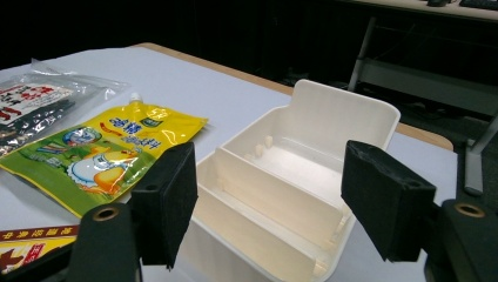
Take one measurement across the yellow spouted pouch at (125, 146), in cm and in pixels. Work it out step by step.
Real span ≈ 20.3 cm
Endpoints: (39, 187), (192, 116)
Apparent span = sqrt((192 - 39)^2 + (187 - 116)^2) = 169 px
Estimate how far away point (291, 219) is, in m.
0.230
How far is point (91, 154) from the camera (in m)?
0.291
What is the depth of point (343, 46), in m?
1.988
